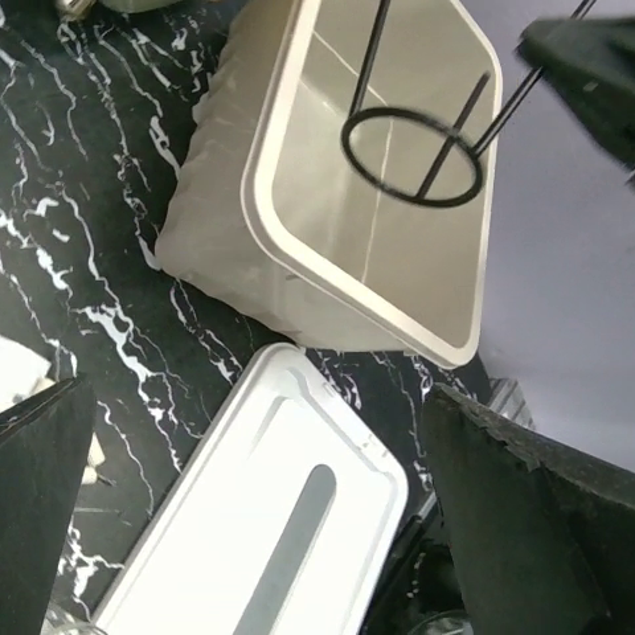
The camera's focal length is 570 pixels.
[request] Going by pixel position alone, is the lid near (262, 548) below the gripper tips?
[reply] yes
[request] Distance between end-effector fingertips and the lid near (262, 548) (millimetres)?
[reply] 304
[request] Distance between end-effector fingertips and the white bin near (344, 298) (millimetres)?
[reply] 175
